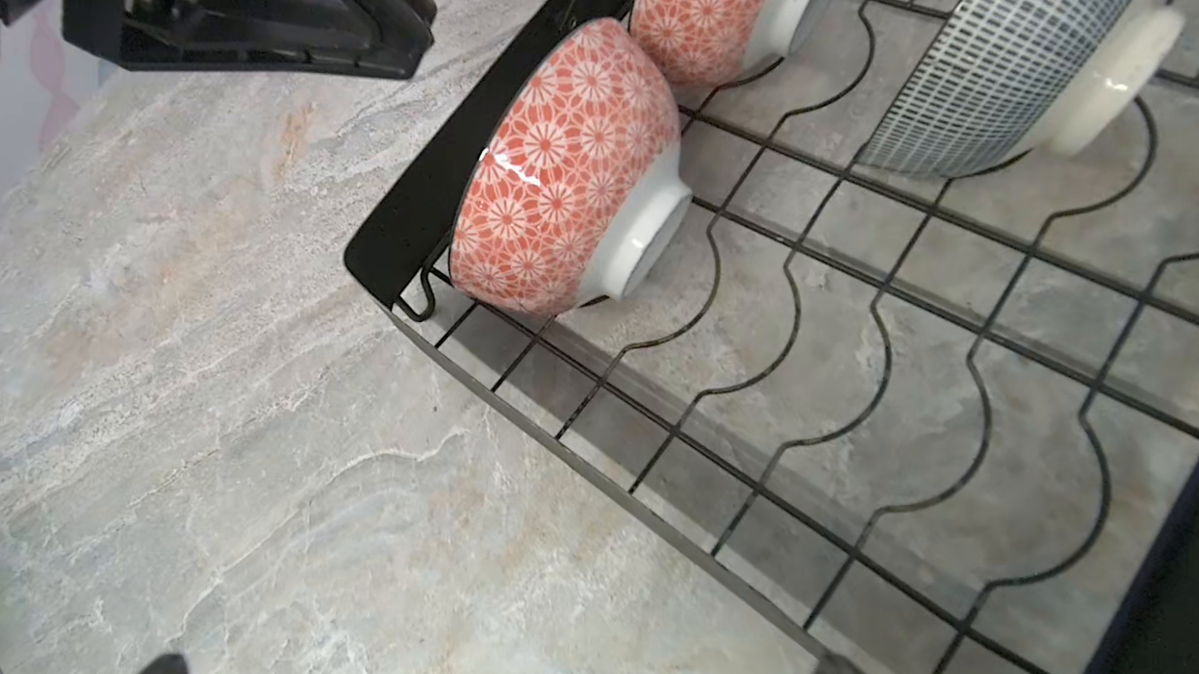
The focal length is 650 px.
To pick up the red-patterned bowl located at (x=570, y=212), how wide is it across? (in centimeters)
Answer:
approx. 7.4cm
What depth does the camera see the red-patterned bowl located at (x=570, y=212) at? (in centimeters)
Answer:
approx. 22.5cm
